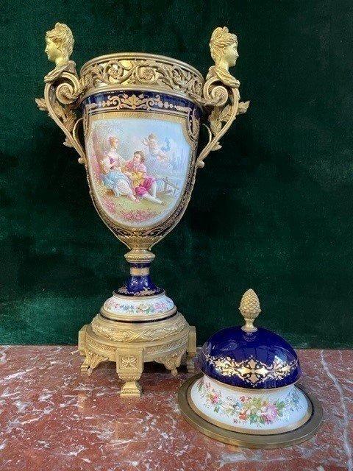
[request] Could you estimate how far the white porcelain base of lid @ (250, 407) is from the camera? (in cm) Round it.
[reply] roughly 69 cm
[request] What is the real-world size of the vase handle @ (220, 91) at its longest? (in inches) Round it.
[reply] roughly 10 in
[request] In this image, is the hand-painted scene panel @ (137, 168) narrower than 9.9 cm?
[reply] no
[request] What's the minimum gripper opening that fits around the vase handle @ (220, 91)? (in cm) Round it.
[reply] roughly 8 cm
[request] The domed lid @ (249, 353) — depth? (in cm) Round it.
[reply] roughly 70 cm
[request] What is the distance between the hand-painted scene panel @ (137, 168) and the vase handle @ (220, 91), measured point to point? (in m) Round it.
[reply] roughly 0.20 m
